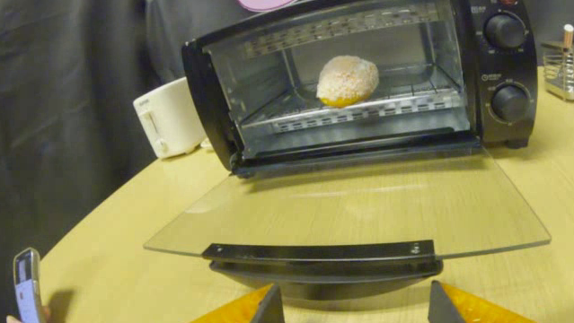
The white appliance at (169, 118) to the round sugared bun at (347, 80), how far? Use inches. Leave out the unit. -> 17.0
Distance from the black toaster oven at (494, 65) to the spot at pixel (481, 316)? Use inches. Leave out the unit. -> 8.9
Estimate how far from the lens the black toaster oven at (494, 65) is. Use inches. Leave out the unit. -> 7.6
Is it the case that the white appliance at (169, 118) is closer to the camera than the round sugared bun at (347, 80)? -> nope
